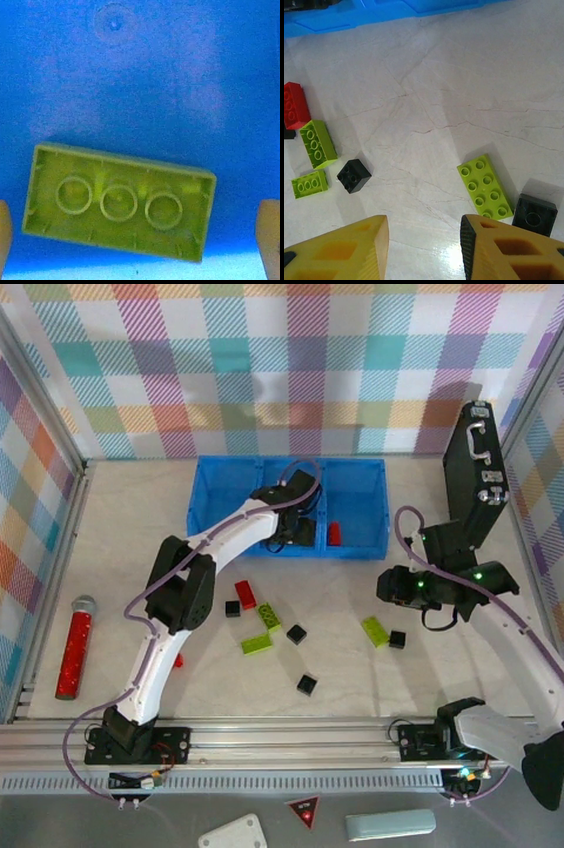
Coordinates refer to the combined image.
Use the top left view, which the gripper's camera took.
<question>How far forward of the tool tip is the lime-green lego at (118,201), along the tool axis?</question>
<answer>0.6 inches</answer>
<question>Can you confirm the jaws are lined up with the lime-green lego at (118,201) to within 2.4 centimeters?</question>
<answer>Yes</answer>
